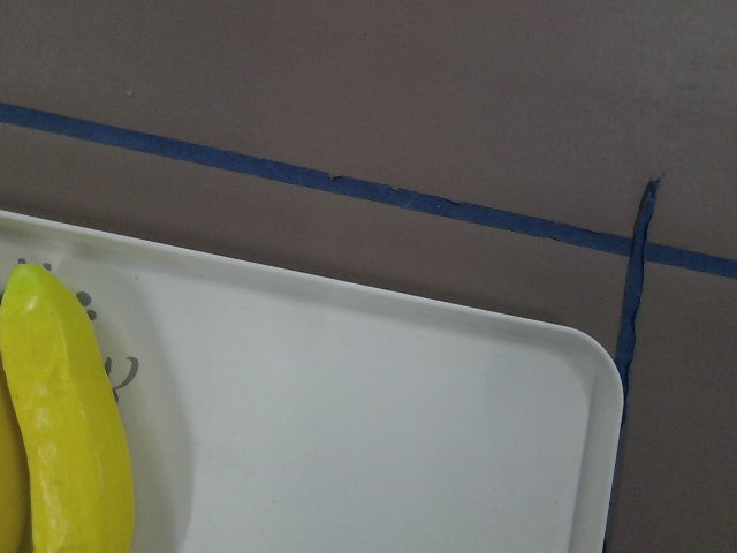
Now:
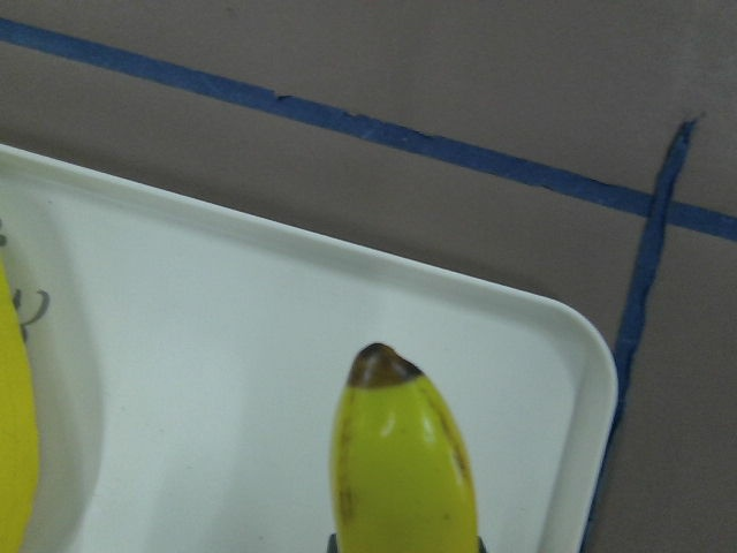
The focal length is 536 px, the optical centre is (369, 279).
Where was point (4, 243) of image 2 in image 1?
[94, 317]
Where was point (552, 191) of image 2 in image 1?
[556, 241]
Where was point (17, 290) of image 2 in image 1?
[108, 358]
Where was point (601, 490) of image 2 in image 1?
[616, 477]
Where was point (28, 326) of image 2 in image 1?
[119, 389]
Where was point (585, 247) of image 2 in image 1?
[586, 283]
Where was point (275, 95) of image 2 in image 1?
[330, 176]
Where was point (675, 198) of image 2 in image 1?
[649, 240]
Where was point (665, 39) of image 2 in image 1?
[630, 118]
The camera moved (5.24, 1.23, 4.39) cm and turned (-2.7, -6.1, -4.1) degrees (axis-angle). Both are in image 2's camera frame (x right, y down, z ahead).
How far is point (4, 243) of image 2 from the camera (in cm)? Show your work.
In image 1: (94, 317)
Lens distortion: small
With the camera's turn undone = (94, 317) rotated by (2.7, 6.1, 4.1) degrees = (162, 274)
Parallax in x = 162 - 4 = 158 px
Pixels from centre = 162 - 369 = -207 px
Depth = (focal length × move right - pixels from centre × move ahead) / parallax = (536 × 5.24 - (-207) × 4.39) / 158 = (2808.64 - (-908.73)) / 158 = 3717.37 / 158 = 23.5 cm
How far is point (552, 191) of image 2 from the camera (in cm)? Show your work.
In image 1: (556, 241)
Lens distortion: small
With the camera's turn undone = (556, 241) rotated by (2.7, 6.1, 4.1) degrees = (627, 229)
Parallax in x = 627 - 552 = 75 px
Pixels from centre = 627 - 369 = 258 px
Depth = (focal length × move right - pixels from centre × move ahead) / parallax = (536 × 5.24 - 258 × 4.39) / 75 = (2808.64 - 1132.62) / 75 = 1676.02 / 75 = 22.3 cm
